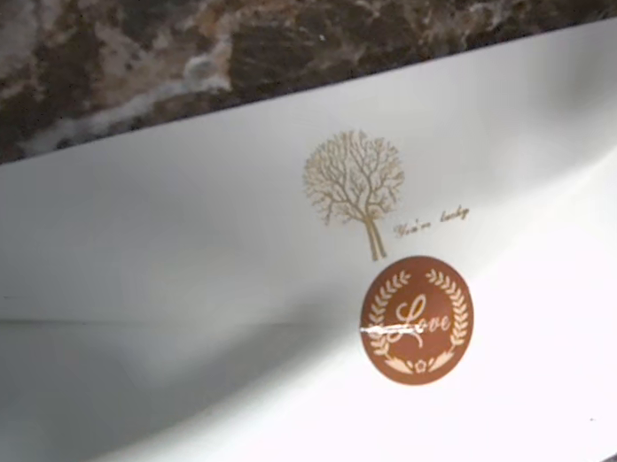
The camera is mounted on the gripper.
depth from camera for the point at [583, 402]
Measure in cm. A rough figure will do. Roughly 15 cm.
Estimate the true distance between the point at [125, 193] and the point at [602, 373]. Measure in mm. Roughly 128 mm in a straight line.
